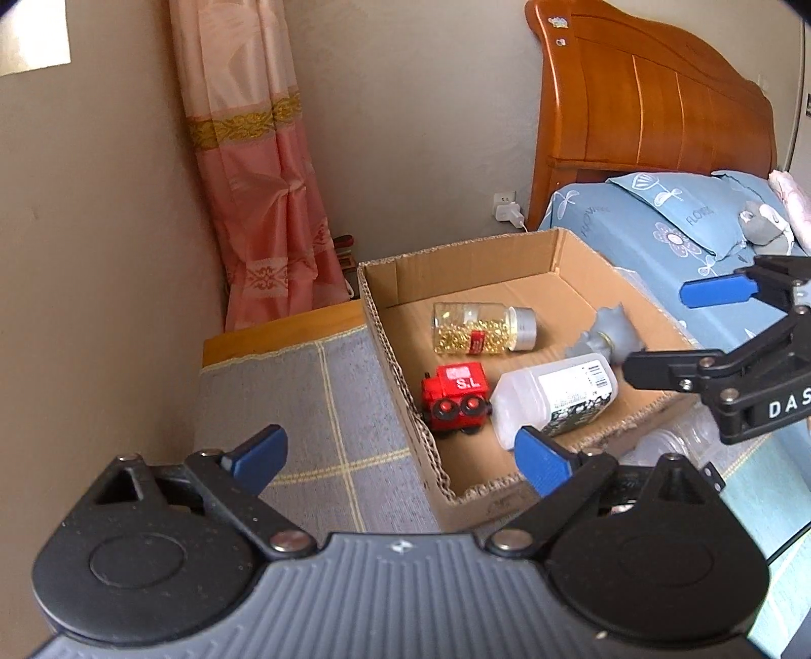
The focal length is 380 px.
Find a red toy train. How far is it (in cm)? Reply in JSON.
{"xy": [454, 397], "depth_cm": 27.7}
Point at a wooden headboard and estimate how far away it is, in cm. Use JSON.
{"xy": [634, 95], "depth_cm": 83.5}
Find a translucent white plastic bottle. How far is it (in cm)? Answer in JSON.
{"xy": [558, 397], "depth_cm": 23.5}
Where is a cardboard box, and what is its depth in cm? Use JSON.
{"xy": [553, 273], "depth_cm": 44.1}
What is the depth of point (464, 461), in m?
0.271
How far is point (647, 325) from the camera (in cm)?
30.7
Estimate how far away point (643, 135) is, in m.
0.913
